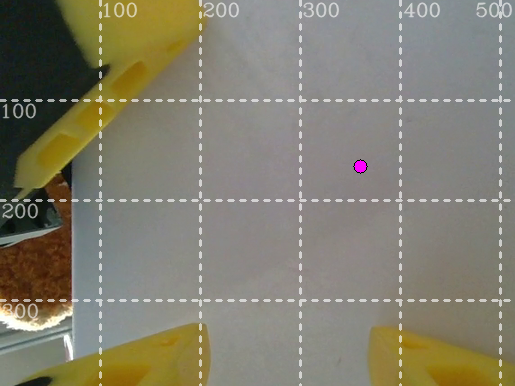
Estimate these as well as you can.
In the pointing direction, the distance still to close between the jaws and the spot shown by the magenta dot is 0.022 m.
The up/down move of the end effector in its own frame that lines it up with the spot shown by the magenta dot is 0.041 m up.
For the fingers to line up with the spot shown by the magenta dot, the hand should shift 0.019 m to the right.
